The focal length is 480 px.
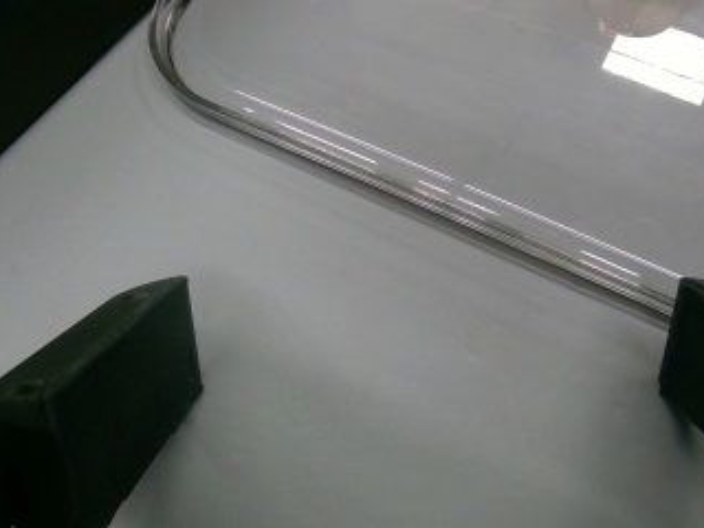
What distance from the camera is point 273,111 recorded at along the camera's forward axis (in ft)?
0.579

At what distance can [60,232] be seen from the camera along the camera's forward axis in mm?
165

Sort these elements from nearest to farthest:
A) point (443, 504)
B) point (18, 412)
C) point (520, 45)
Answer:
point (18, 412) → point (443, 504) → point (520, 45)

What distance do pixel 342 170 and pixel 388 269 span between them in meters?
0.039

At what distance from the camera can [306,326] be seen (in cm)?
14.4

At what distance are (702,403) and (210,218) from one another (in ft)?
0.470

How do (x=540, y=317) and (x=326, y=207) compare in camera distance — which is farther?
(x=326, y=207)

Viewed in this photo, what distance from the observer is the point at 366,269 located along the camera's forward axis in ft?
0.491

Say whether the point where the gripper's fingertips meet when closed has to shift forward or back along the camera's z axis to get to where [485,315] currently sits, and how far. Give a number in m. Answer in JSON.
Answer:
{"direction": "forward", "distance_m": 0.029}

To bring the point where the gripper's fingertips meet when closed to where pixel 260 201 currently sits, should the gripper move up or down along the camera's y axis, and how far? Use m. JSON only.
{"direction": "up", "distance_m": 0.027}

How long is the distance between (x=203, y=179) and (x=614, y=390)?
5.75 inches

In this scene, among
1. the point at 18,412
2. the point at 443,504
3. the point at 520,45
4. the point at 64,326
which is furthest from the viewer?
the point at 520,45

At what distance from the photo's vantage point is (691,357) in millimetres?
89

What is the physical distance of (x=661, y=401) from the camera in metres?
0.126

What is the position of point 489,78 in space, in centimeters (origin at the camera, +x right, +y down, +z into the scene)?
(5.2, -7.0, 17.5)

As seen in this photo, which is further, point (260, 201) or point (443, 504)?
point (260, 201)

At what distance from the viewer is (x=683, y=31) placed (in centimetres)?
17.7

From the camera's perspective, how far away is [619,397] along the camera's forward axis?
12.8 cm

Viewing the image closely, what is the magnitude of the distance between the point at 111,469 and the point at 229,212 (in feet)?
0.321

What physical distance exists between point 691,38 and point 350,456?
199 mm

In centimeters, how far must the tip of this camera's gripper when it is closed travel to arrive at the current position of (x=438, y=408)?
4.0

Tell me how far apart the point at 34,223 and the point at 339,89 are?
11.5cm

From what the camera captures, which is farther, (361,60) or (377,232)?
(361,60)

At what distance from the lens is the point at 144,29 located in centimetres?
19.9

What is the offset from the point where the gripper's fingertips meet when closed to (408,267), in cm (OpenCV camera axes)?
(0.0, -0.5, 3.7)

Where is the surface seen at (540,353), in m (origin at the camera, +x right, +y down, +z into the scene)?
(0.055, 0.026, 0.135)

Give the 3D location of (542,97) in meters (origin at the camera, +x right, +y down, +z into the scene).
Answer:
(0.070, -0.061, 0.170)
